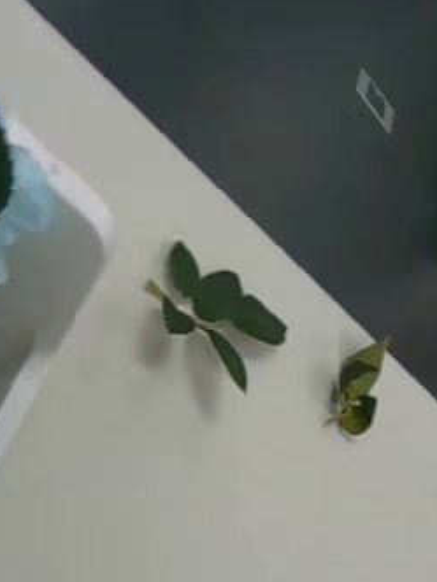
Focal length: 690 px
> How far from the camera would you say pixel 64,46 is?
About 18.9 inches
> How far from the camera would you say pixel 127,488 is?
About 15.7 inches
> How far from the camera would you say pixel 176,332 is?
About 16.8 inches
> How far from the camera would you say pixel 416,365 is?
About 87.9 inches
> How far from the camera would you say pixel 327,376 is?
About 22.7 inches
> How far from the camera would you say pixel 118,381 is?
About 16.6 inches
